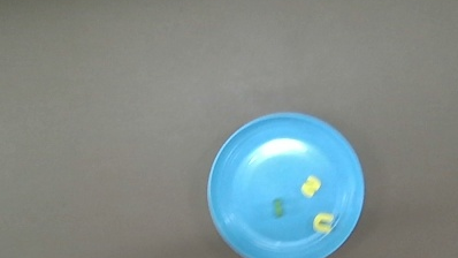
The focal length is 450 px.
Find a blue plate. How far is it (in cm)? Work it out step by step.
Position in the image: (287, 182)
Edges: (231, 246), (341, 135)
Apparent size = √((341 − 231)² + (246 − 135)²) = 156 px
Physical size ≈ 20.0 cm
Distance from the camera = focal length × physical size / apparent size = 450 × 20.0 / 156 = 57.7 cm
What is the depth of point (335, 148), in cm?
57.0
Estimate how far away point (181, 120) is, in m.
0.590
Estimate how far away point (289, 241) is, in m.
0.593
